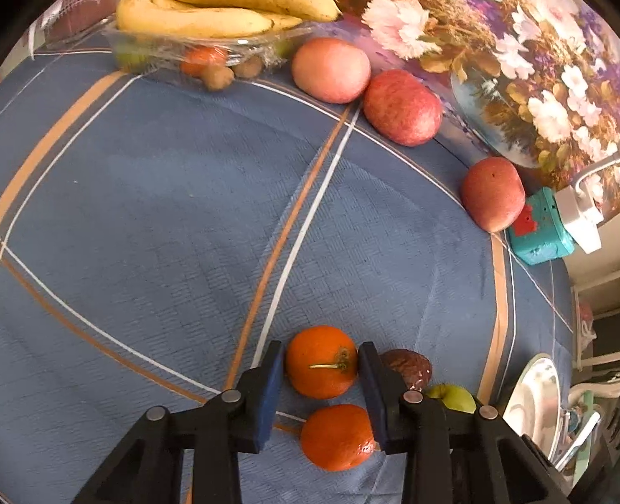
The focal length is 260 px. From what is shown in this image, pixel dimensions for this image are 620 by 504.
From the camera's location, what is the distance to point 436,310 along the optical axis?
16.7 centimetres

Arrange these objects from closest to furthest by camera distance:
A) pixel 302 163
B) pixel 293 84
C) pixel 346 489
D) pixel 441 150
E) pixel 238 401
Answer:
pixel 238 401 → pixel 346 489 → pixel 302 163 → pixel 293 84 → pixel 441 150

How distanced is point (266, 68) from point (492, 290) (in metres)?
0.294

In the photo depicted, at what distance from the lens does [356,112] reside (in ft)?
0.715

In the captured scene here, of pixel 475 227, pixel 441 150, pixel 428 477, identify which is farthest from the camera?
pixel 441 150

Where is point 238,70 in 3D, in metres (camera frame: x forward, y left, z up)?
(0.172, 0.061, 0.156)

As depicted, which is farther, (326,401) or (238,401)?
(326,401)

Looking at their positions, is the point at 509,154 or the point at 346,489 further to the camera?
the point at 509,154

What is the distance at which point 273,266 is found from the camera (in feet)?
0.457

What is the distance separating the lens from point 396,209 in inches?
7.29

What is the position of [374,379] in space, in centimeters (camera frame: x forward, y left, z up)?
(8.4, -2.4, -4.7)

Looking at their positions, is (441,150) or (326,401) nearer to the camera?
(326,401)

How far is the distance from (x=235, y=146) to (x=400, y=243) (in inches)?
5.20

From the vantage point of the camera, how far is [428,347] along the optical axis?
0.512ft

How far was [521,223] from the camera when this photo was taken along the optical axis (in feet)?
0.810

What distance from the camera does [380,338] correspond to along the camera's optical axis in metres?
0.146

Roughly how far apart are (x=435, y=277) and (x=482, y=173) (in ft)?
0.411

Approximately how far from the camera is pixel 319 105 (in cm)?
20.2

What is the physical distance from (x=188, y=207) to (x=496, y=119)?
12.64 inches

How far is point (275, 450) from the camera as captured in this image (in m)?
0.104

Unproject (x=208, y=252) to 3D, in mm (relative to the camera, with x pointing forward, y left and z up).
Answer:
(129, 54, 1)

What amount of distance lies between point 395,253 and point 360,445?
0.404ft

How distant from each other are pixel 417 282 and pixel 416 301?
1.4 centimetres
